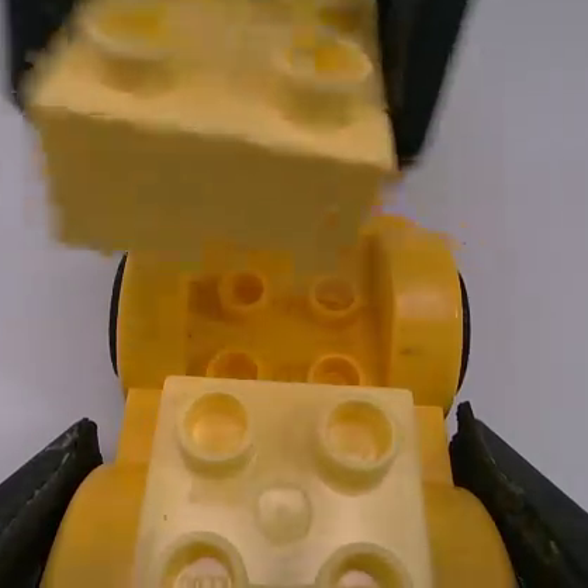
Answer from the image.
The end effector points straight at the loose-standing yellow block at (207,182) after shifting 0.6 centimeters to the left and 5.5 centimeters up.
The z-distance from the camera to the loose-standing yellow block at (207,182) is 5.4 centimeters.
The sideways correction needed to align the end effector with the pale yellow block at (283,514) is 0.2 centimeters to the right.
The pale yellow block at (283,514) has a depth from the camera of 6.0 centimeters.
